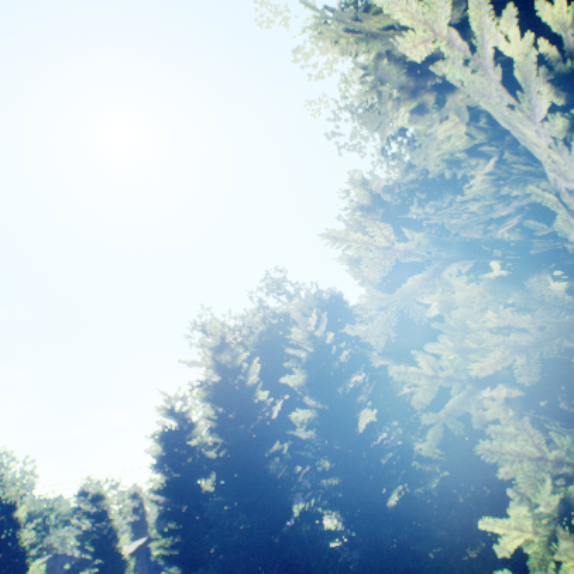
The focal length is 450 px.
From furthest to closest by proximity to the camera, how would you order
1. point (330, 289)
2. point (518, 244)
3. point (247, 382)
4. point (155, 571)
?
point (155, 571) → point (330, 289) → point (247, 382) → point (518, 244)

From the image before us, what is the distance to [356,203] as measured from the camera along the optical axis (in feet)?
67.2

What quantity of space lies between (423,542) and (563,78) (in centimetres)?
1645

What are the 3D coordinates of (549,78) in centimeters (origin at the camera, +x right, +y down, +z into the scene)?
(227, -180, 362)

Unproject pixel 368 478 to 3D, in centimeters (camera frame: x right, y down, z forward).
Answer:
(335, 764, 1801)

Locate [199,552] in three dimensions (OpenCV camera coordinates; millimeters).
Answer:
(-3946, 12415, 22180)

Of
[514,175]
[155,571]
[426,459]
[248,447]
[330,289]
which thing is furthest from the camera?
[155,571]

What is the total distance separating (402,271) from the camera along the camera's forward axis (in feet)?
55.6

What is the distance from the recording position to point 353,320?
42.1 metres

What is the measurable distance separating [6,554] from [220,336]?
4462 centimetres

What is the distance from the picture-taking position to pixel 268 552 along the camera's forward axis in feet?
65.7

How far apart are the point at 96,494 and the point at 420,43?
77806mm

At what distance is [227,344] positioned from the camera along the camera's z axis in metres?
23.4

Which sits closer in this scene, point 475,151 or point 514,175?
point 514,175

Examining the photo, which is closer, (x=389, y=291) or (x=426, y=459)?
(x=426, y=459)

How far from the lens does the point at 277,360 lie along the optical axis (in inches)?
1674

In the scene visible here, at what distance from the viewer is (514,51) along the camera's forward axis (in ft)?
11.3

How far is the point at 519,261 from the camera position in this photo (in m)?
4.64

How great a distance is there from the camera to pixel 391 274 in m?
17.6

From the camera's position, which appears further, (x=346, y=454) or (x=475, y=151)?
(x=346, y=454)

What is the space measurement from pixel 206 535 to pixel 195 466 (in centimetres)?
331

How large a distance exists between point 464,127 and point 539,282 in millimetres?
4277

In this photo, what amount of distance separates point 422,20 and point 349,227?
1621 cm
